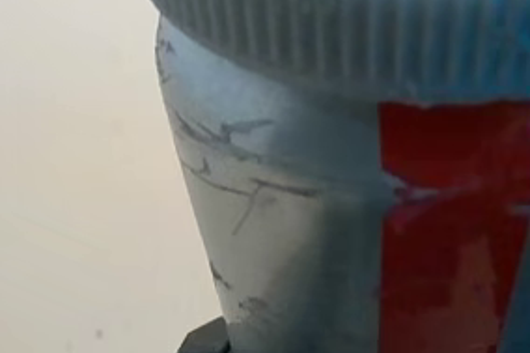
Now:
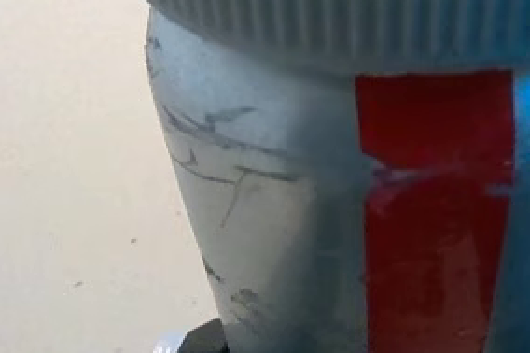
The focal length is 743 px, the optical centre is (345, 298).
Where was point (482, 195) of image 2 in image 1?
on the gripper
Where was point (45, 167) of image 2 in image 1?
hidden
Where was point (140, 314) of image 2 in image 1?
hidden
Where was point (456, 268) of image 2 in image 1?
on the gripper
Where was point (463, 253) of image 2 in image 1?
on the gripper
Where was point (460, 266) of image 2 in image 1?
on the gripper
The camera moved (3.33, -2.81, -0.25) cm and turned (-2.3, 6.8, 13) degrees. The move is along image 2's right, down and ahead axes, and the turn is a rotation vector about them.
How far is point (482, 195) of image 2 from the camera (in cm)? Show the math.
Match in image 1: it moves with the camera, so can't triangulate
Depth by eye ~ 7.3 cm
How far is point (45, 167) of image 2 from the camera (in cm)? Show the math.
Match in image 1: hidden, so can't triangulate
Depth by eye ~ 34.9 cm
